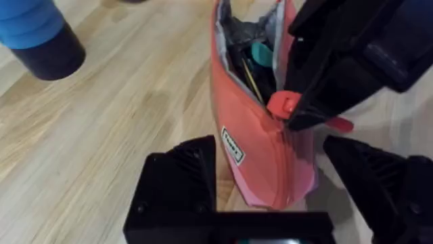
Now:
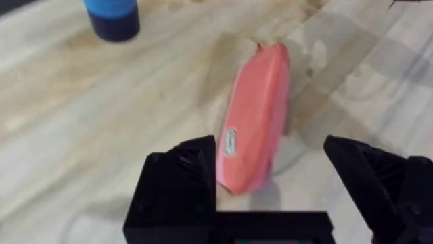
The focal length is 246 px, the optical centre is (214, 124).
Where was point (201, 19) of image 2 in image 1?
[152, 19]
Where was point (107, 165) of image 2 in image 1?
[90, 227]
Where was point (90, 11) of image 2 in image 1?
[11, 49]
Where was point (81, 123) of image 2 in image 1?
[42, 186]
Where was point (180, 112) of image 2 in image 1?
[162, 126]
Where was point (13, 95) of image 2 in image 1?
out of view
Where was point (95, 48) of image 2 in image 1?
[39, 93]
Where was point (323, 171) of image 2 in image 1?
[366, 128]
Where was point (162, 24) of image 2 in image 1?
[109, 40]
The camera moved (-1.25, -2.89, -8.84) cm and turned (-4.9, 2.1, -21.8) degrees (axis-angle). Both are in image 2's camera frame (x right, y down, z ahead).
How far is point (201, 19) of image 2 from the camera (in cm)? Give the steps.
In image 1: (152, 19)
Lens distortion: small
Corrected for the turn = (152, 19) rotated by (4.9, -2.1, 21.8) degrees = (190, -26)
Shift in y = -26 - 19 = -45 px
Pixels from centre = -26 - 124 = -150 px
Depth = (focal length × move down - pixels from centre × move ahead) / shift = (246 × (-2.89) - (-150) × (-8.84)) / (-45) = (-710.94 - 1326) / (-45) = -2036.94 / (-45) = 45.3 cm
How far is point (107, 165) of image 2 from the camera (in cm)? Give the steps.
In image 1: (90, 227)
Lens distortion: small
Corrected for the turn = (90, 227) rotated by (4.9, -2.1, 21.8) degrees = (56, 151)
Shift in x = 56 - 107 = -51 px
Pixels from centre = 56 - 214 = -158 px
Depth = (focal length × move right - pixels from centre × move ahead) / shift = (246 × (-1.25) - (-158) × (-8.84)) / (-51) = (-307.5 - 1396.72) / (-51) = -1704.22 / (-51) = 33.4 cm
